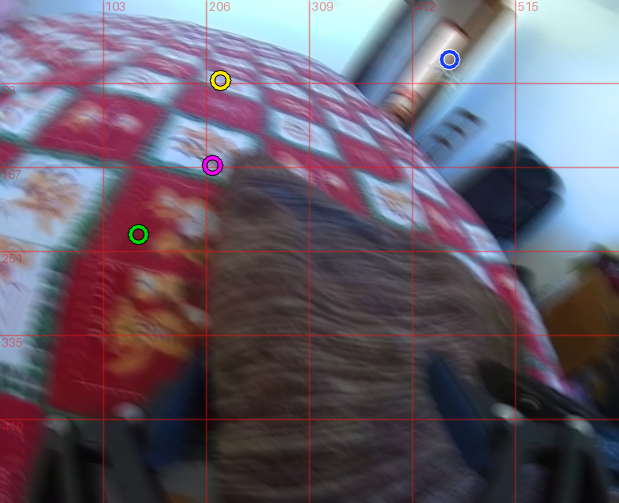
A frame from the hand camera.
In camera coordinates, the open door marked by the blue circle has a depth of 1.5 m.
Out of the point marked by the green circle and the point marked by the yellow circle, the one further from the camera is the point marked by the yellow circle.
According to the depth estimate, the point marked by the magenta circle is 0.2 m from the camera.
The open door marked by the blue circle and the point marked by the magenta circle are 2.1 m apart.
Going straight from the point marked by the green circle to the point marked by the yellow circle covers 0.3 m.
